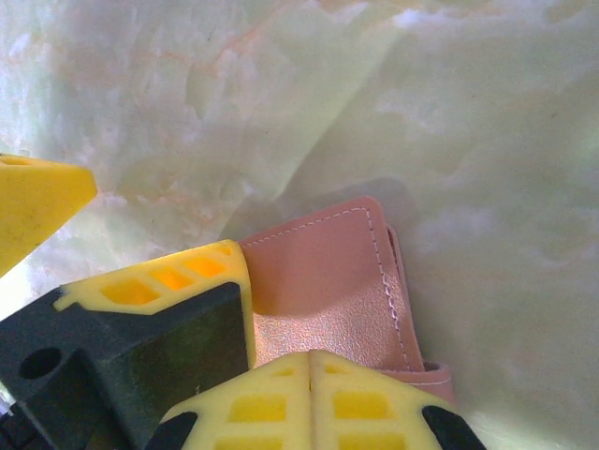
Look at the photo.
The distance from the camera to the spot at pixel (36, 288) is 24.1 centimetres.
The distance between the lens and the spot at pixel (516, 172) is 8.6 centimetres.
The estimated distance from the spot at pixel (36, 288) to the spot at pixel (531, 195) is 28.4 centimetres.
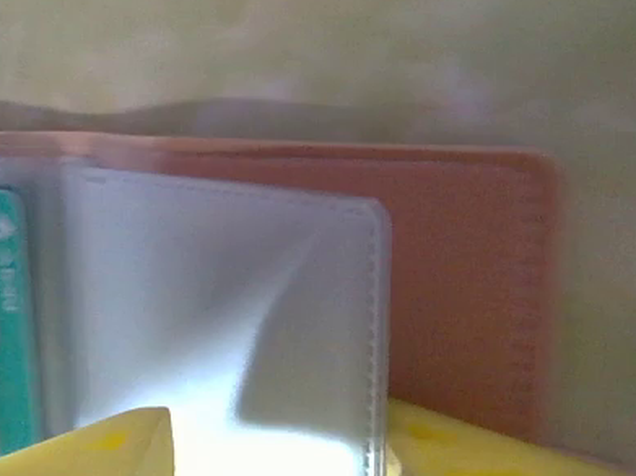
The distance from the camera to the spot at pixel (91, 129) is 11.6 centimetres.
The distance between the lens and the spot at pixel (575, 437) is 9.4 centimetres.
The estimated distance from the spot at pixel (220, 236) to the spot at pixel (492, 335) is 4.4 centimetres.
